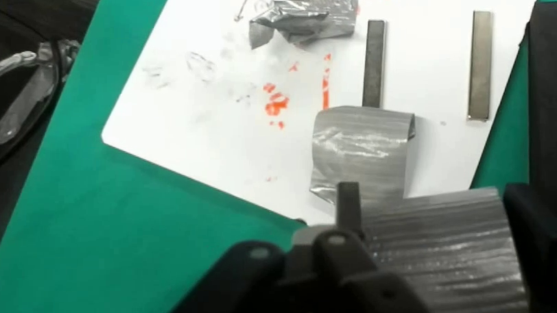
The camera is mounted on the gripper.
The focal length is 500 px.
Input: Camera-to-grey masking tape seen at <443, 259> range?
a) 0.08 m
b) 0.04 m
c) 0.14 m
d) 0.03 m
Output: c
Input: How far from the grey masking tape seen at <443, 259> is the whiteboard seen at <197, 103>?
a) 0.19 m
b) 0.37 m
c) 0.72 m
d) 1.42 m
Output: a
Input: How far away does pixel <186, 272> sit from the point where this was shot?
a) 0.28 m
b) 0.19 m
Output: a
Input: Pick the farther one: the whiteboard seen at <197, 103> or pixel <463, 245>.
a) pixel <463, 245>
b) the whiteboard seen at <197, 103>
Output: b
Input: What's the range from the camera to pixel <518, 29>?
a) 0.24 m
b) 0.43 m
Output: a
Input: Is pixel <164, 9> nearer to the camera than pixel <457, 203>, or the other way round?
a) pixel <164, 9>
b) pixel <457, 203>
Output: b
